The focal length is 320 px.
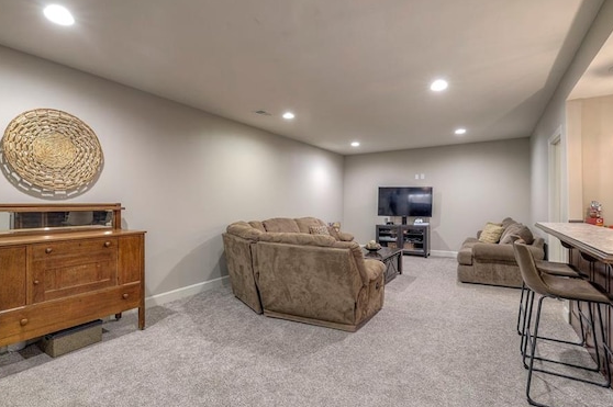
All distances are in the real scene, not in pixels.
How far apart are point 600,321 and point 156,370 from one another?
121 inches

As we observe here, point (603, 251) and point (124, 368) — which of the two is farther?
point (124, 368)

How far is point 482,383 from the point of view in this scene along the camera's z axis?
217 cm

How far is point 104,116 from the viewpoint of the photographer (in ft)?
10.8

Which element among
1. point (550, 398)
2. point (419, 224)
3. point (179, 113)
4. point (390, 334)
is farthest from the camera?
point (419, 224)

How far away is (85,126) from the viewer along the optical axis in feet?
10.2

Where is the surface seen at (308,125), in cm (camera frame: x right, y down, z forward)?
(3, -129, 518)

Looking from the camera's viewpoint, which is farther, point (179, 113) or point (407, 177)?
point (407, 177)

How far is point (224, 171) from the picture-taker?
15.5 feet

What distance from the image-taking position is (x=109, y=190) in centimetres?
332

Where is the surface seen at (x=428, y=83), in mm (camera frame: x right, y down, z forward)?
(1295, -1269, 3295)

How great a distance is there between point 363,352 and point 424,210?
16.6 feet

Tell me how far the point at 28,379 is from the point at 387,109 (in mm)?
4398

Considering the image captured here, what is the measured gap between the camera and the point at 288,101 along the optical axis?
3.94 m

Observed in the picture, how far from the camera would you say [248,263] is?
343cm

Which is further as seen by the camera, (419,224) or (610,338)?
(419,224)

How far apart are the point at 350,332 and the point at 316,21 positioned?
2622mm

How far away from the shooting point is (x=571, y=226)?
99.4 inches

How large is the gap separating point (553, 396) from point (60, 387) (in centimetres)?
319

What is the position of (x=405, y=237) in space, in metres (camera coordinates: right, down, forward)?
(2.22, 0.75, 7.09)

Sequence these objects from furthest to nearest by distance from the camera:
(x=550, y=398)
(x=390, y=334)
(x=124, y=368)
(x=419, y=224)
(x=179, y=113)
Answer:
(x=419, y=224) → (x=179, y=113) → (x=390, y=334) → (x=124, y=368) → (x=550, y=398)

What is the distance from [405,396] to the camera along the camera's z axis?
2038mm

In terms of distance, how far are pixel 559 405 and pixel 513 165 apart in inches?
214
